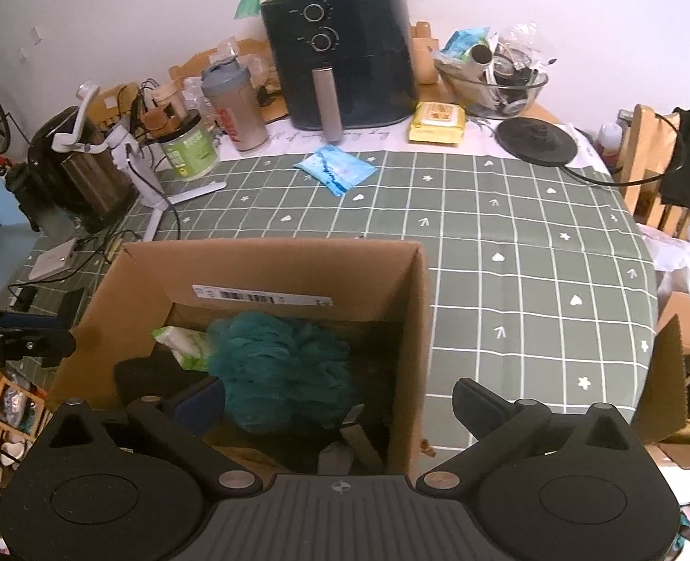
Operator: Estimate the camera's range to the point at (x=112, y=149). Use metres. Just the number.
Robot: 0.434
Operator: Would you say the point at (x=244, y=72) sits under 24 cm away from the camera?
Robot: No
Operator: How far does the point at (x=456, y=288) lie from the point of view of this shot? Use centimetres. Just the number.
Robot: 37.6
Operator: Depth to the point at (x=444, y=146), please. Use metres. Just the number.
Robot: 0.545
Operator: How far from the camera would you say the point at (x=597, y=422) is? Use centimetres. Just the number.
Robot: 7.1
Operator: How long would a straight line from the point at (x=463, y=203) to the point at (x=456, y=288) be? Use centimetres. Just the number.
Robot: 14.4
